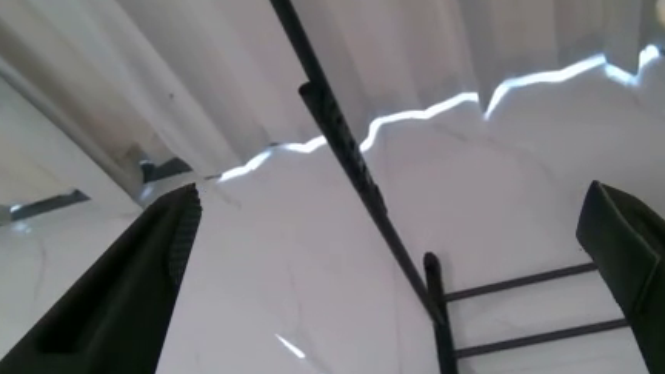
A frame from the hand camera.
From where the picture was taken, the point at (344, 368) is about 1142 mm away.
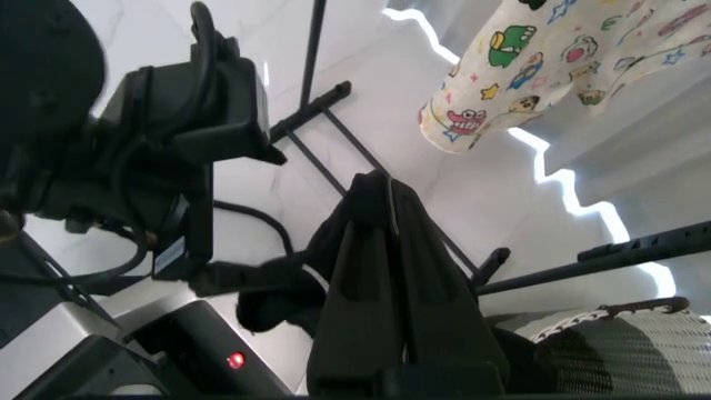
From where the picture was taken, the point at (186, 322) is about 642 mm away.
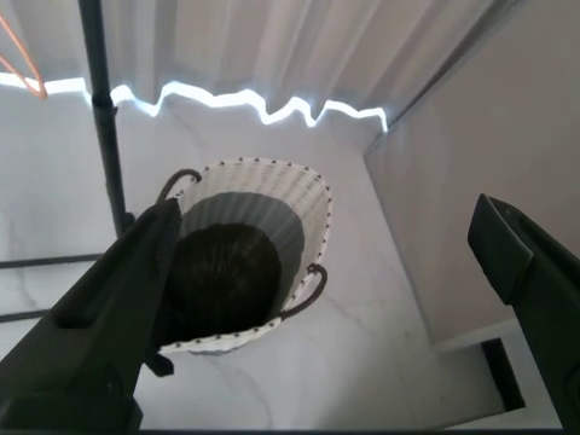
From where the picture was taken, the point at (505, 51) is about 1096 mm away.
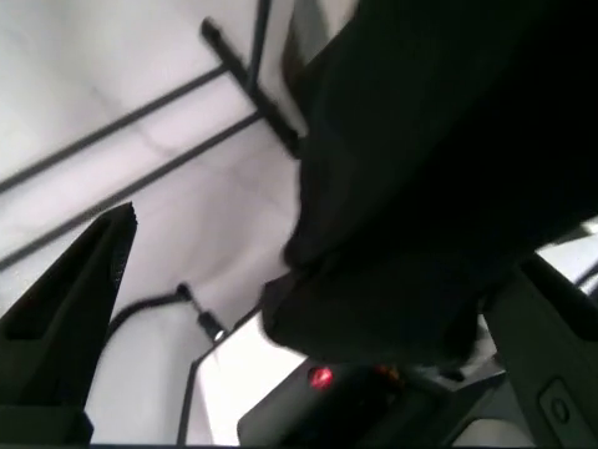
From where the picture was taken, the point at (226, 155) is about 876 mm away.
